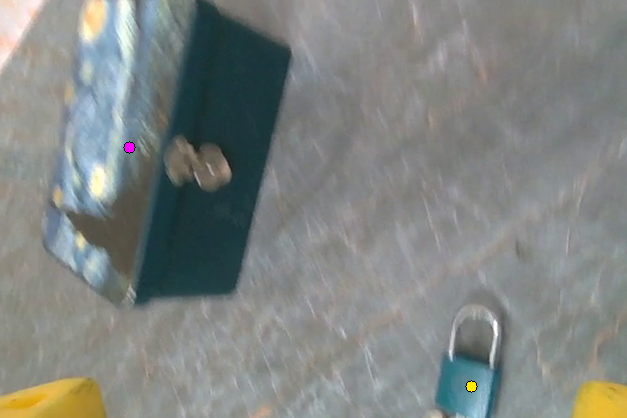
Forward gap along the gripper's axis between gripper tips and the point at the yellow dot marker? ~8.0 centimeters.
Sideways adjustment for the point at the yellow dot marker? Right: 5.7 centimeters.
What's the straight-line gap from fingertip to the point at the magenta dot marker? ~21.4 centimeters.
